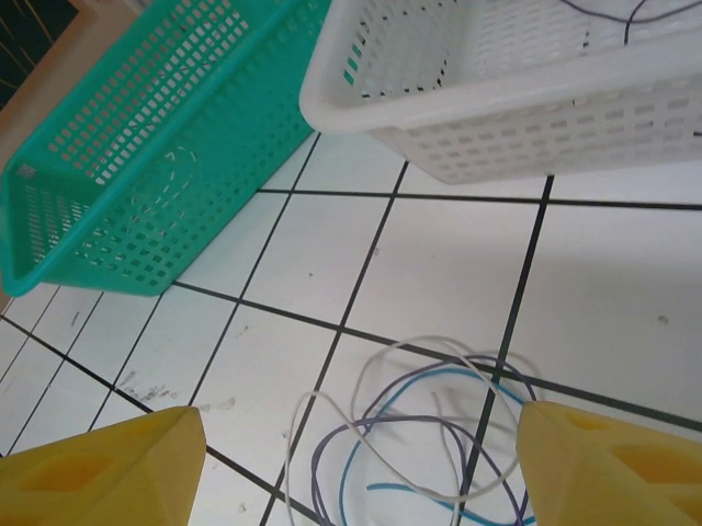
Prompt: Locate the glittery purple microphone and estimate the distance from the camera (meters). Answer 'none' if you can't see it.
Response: none

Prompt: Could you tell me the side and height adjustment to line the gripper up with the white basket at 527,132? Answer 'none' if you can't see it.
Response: 0.077 m right / 0.040 m up

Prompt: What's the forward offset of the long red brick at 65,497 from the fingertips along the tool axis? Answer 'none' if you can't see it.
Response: none

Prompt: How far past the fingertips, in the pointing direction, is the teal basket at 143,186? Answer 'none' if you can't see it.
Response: roughly 0.227 m

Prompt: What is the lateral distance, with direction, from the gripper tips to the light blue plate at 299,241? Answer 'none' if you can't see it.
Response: none

